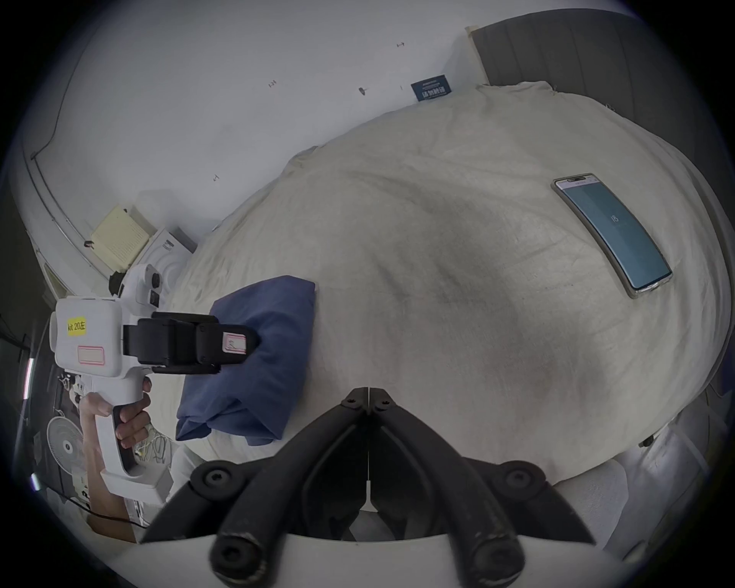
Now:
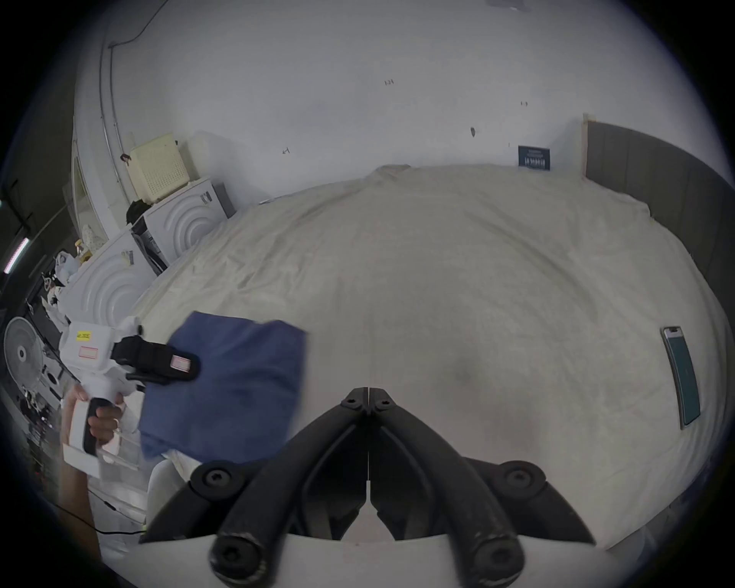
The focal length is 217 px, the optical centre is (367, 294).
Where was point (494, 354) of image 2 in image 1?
[321, 274]
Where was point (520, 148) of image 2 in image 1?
[414, 86]
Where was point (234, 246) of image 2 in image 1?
[195, 274]
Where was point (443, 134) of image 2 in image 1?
[336, 106]
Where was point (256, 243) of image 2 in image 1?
[207, 265]
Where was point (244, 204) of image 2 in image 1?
[201, 236]
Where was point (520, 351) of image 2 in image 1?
[340, 264]
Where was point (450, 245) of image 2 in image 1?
[316, 206]
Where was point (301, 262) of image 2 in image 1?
[229, 265]
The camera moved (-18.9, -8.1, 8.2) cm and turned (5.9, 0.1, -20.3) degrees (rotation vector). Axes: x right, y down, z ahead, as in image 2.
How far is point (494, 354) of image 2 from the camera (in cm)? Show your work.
Match in image 1: (321, 274)
Lens distortion: too large to triangulate
Depth by eye ~ 20.1 cm
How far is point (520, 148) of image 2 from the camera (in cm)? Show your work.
Match in image 1: (414, 86)
Lens distortion: too large to triangulate
Depth by eye ~ 69.4 cm
